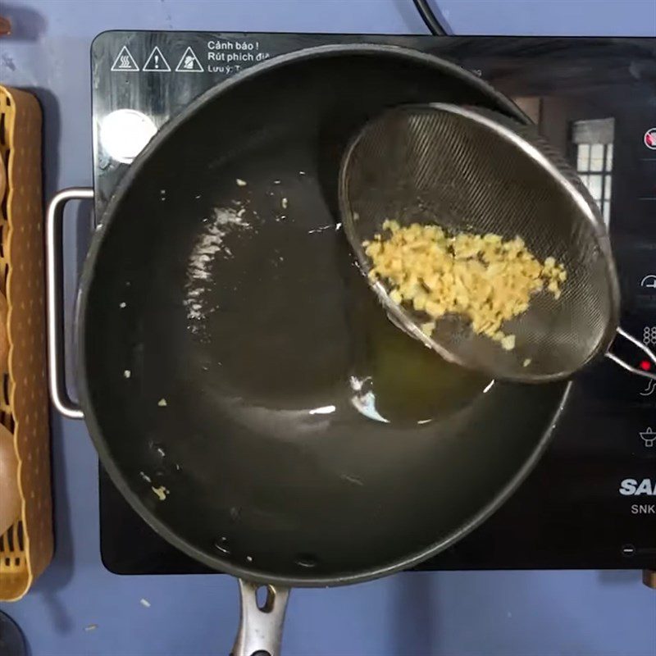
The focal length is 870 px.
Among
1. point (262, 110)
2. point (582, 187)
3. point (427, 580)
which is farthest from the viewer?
point (427, 580)

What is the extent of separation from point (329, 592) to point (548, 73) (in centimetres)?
42

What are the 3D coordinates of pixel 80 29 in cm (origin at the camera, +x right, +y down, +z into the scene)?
(-17, -20, 59)

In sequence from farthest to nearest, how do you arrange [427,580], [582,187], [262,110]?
[427,580], [262,110], [582,187]

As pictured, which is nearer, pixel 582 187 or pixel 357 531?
pixel 582 187

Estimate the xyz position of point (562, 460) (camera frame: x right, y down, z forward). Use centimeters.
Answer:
(17, 10, 63)

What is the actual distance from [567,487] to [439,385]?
0.12 m

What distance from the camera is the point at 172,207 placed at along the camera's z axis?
1.86 feet

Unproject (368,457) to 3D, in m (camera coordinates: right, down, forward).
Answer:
(0.03, 0.09, 0.61)

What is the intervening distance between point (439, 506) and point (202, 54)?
0.34 meters

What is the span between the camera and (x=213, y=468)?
1.94ft

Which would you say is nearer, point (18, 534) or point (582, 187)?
point (582, 187)

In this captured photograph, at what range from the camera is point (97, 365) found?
522mm

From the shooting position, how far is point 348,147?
1.84 feet

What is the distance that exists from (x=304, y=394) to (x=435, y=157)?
19 centimetres

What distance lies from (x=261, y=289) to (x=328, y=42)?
0.17 meters

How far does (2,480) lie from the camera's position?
0.58m

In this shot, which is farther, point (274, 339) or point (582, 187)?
point (274, 339)

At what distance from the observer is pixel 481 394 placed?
0.61 metres

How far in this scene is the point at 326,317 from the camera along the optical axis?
61cm

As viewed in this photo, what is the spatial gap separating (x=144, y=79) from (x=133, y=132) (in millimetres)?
35

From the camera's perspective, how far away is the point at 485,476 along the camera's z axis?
1.93 ft

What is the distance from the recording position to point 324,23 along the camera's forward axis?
608 millimetres
